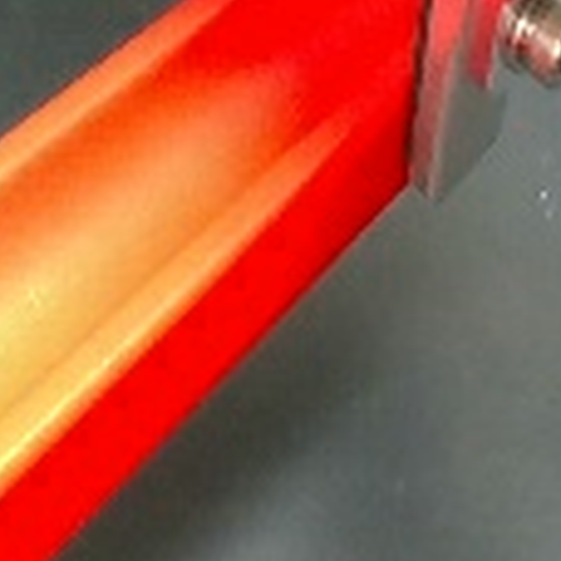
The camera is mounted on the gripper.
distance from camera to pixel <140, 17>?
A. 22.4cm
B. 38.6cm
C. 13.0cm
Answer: A
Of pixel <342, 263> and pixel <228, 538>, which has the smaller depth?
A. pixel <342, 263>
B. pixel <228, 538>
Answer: B
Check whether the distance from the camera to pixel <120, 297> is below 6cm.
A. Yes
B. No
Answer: B
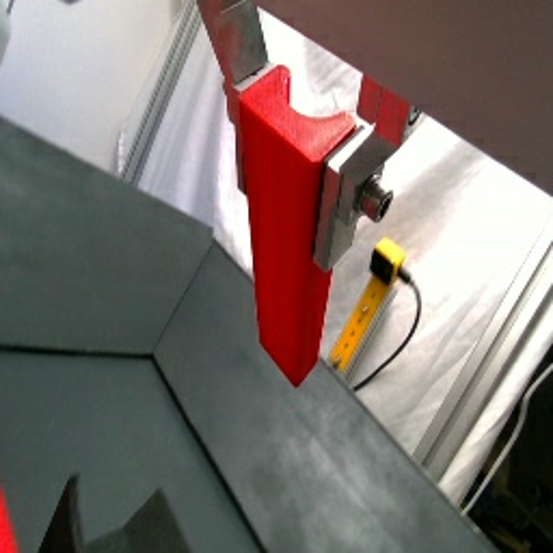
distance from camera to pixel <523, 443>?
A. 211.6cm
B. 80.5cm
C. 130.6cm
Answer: A
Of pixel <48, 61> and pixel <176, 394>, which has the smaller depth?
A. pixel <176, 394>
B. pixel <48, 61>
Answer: A
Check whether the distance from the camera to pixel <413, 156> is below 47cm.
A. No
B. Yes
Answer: A
